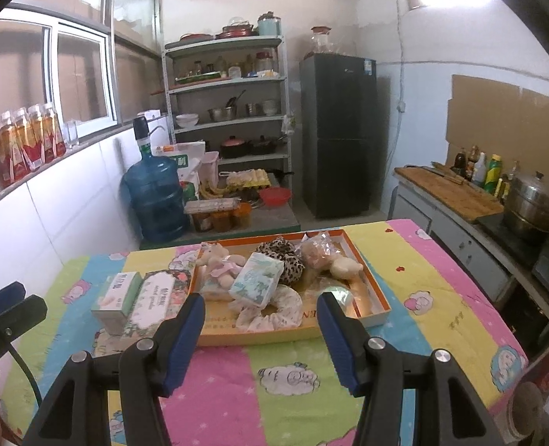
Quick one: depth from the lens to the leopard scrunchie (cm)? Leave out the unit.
37.0
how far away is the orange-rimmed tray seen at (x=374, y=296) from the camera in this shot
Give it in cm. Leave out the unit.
34.5
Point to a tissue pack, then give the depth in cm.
(x=256, y=281), 32.0 cm
